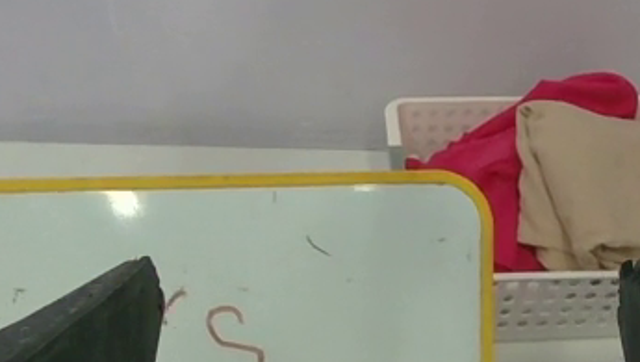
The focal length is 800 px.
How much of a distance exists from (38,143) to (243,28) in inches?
8.99

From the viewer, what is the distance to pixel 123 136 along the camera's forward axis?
0.784 metres

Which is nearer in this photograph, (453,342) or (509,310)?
(453,342)

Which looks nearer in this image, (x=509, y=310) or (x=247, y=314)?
(x=247, y=314)

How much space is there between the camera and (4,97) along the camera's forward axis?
2.487 feet

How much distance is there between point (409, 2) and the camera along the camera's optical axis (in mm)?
680

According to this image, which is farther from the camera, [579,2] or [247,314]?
[579,2]

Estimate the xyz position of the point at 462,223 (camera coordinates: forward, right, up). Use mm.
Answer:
(361, 66, -19)

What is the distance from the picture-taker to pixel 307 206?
0.360 m

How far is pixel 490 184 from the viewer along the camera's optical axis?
2.014 ft

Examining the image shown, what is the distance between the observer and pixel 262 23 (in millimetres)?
699

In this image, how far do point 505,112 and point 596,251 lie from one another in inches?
6.78

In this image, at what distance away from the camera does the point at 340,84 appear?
737 mm

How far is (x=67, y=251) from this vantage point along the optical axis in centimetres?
36.1

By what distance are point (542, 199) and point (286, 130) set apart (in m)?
0.282

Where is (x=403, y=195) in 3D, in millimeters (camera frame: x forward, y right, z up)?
(360, 38, -7)

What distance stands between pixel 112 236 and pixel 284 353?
0.092 m

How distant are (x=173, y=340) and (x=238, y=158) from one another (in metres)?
0.408

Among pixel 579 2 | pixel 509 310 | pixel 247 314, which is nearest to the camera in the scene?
pixel 247 314

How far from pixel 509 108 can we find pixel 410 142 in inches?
3.52

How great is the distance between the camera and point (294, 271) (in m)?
0.362

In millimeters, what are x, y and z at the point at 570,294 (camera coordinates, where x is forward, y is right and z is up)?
(551, 177, -80)

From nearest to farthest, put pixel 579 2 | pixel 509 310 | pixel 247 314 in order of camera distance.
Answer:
pixel 247 314
pixel 509 310
pixel 579 2
